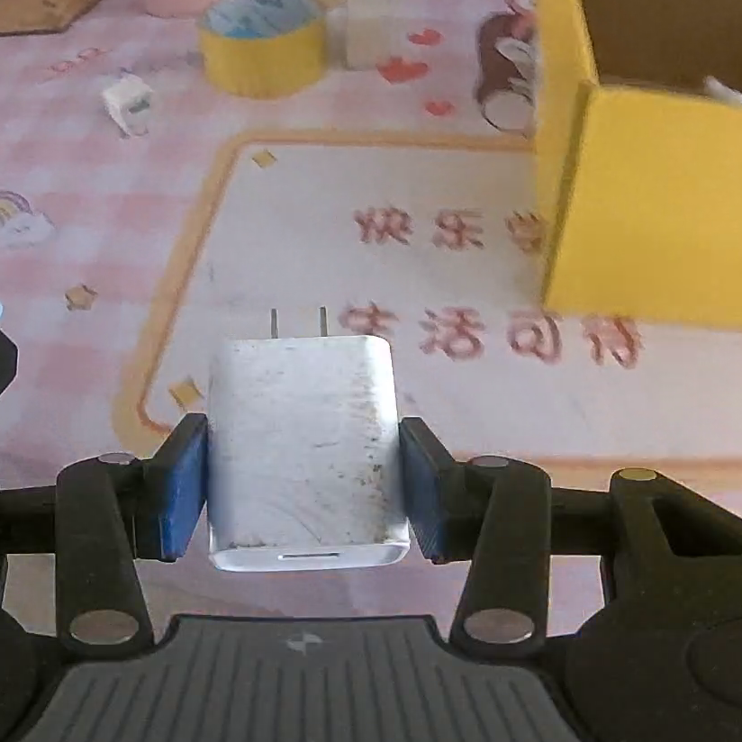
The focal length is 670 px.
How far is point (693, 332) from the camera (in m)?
0.268
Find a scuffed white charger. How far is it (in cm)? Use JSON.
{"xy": [304, 470], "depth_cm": 12.7}
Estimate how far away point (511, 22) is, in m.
0.466
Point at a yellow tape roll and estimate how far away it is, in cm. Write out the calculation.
Position in the image: (265, 40)
Edges: (200, 43), (326, 43)
Apparent span = 326 - 200 = 126 px
Actual span ≈ 8.2 cm
Distance from the camera = focal length · actual span / apparent span = 670 · 8.2 / 126 = 43.6 cm
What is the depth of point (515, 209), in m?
0.333
